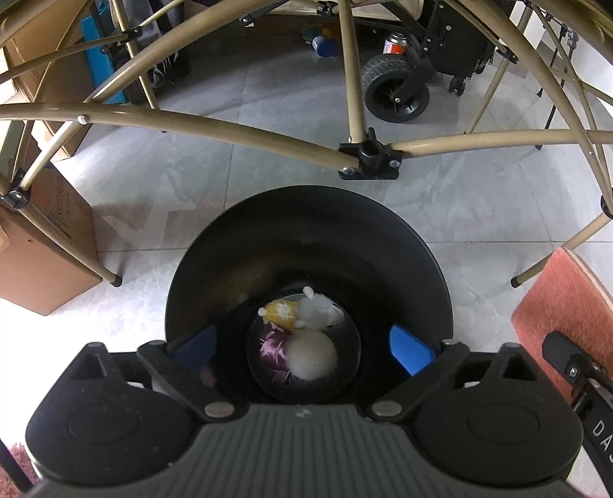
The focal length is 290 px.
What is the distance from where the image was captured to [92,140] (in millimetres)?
646

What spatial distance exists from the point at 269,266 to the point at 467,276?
0.409 meters

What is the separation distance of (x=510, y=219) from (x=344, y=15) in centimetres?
59.9

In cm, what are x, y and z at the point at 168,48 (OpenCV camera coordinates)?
(-7.7, -11.6, 11.5)

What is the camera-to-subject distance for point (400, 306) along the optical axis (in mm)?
263

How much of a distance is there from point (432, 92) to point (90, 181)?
1044 mm

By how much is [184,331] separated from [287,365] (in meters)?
0.192

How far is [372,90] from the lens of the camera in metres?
0.582

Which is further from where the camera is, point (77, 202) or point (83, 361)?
point (77, 202)

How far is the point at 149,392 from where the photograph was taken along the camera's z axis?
0.060 meters

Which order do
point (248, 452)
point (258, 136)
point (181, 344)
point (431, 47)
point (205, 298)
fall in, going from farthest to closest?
1. point (431, 47)
2. point (205, 298)
3. point (258, 136)
4. point (181, 344)
5. point (248, 452)

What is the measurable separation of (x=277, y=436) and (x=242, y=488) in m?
0.015

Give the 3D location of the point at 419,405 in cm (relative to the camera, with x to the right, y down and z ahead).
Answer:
(2.9, 3.8, 6.1)

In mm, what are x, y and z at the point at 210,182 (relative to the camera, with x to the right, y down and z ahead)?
(-202, -158, 575)

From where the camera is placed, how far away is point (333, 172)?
0.591 m

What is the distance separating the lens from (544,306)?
0.445 feet

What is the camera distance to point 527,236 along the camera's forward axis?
549 mm

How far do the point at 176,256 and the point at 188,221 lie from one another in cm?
7.6

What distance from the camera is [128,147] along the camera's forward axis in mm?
623

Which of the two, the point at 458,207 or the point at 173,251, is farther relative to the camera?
the point at 458,207

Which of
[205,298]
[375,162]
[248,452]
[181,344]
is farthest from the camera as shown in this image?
[205,298]

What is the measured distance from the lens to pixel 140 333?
0.445 metres
